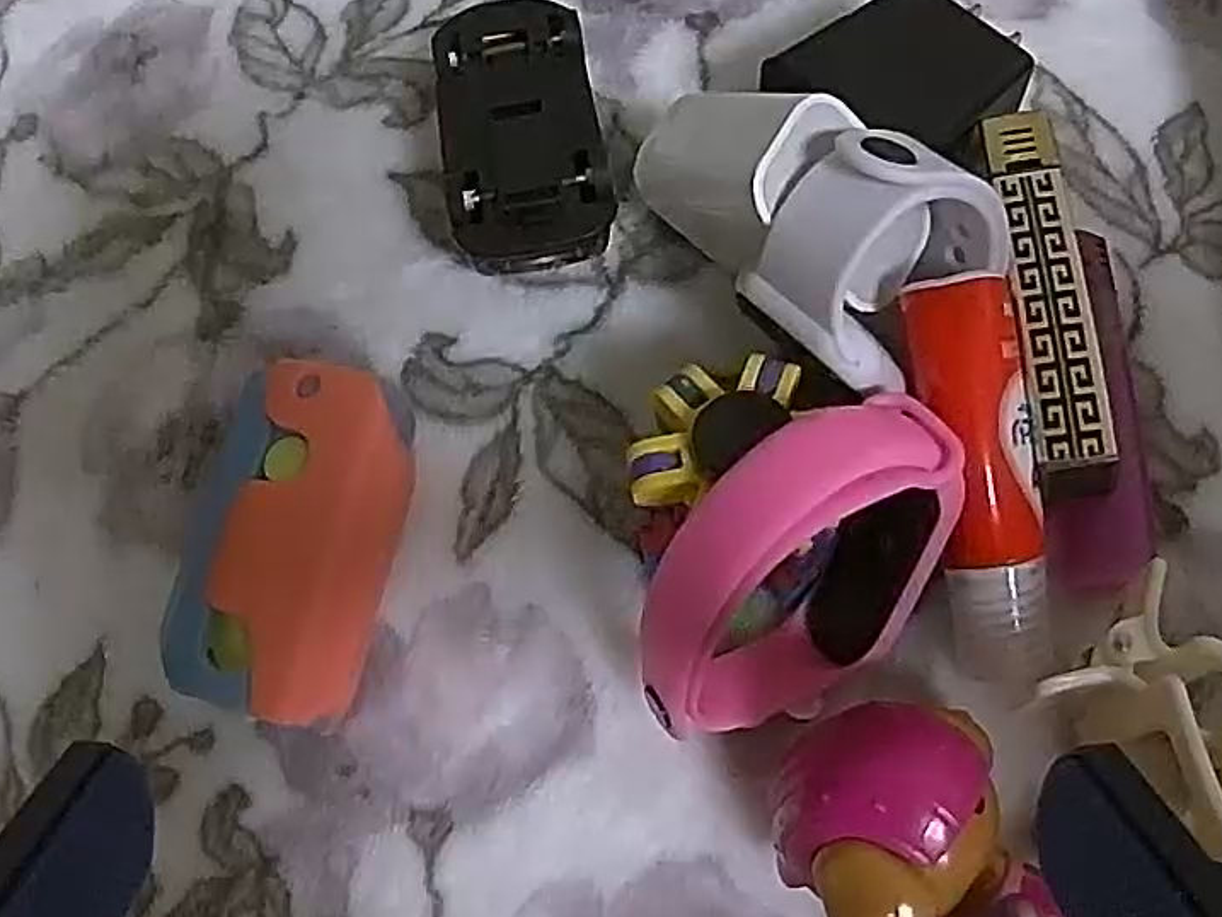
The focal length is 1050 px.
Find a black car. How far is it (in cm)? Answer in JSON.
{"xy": [518, 159], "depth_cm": 20.6}
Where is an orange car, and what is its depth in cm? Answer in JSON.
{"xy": [297, 542], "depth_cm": 18.6}
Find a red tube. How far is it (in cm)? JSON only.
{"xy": [975, 474], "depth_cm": 17.1}
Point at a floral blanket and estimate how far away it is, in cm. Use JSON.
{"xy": [80, 48], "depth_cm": 26.7}
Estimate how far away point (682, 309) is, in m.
0.219
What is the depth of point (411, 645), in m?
0.199
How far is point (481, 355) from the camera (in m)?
0.219
